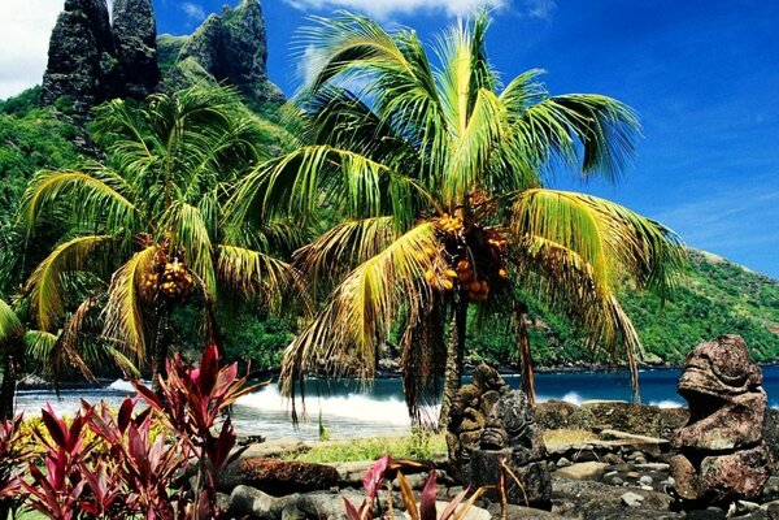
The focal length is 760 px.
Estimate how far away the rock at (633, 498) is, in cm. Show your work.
Edge pixels: (620, 496), (642, 503)
True size: about 20.4 cm
Size in pixels = sqrt((642 - 620)^2 + (503 - 496)^2) = 23 px
Depth = focal length * true size / size in pixels = 760 * 20.4 / 23 = 674.1 cm
